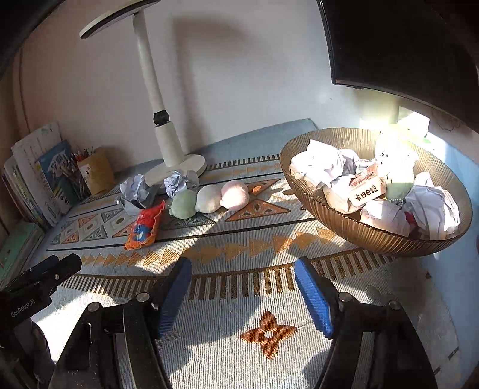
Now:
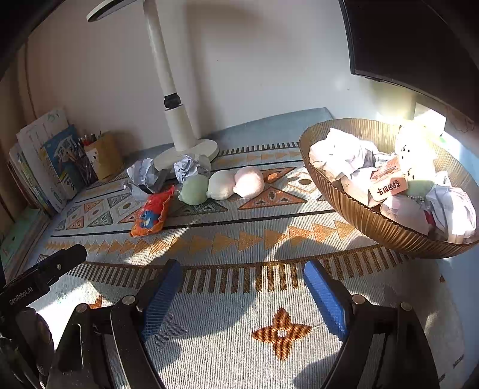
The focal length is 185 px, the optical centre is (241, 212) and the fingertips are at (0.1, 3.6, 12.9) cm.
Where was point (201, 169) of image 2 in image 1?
[189, 184]
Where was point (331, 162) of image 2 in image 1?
[310, 172]
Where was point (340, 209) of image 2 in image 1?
[319, 217]
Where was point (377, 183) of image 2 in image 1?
[355, 189]
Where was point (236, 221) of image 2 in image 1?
[224, 232]
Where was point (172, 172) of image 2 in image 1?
[163, 187]
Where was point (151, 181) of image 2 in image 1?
[142, 196]
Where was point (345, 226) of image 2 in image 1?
[327, 232]
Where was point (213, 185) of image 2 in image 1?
[201, 199]
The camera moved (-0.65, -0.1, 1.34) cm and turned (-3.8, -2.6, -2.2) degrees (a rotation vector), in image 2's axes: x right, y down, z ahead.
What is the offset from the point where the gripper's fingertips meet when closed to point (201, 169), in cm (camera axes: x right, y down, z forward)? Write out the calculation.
In image 1: (189, 184)
Lens distortion: small
Without the rotation = (189, 184) rotated by (3.8, 2.6, 2.2) degrees = (199, 170)
Shift in x = 199 - 201 = -2 px, too small to triangulate
Estimated depth ≈ 26.8 cm
Right of the camera ≈ -6.1 cm
Down from the camera ≈ -6.5 cm
Offset = (right, down, depth) - fingertips = (-6.1, -6.5, 26.8) - (0.1, 3.6, 12.9) = (-6.2, -10.1, 13.9) cm
Between the fingers? no
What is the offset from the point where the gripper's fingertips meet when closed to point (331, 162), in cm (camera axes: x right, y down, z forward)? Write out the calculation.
In image 1: (310, 172)
Lens distortion: too large to triangulate
Estimated depth ≈ 16.5 cm
Right of the camera ≈ 9.0 cm
Down from the camera ≈ -5.0 cm
Offset = (right, down, depth) - fingertips = (9.0, -5.0, 16.5) - (0.1, 3.6, 12.9) = (8.9, -8.6, 3.6) cm
Between the fingers? no
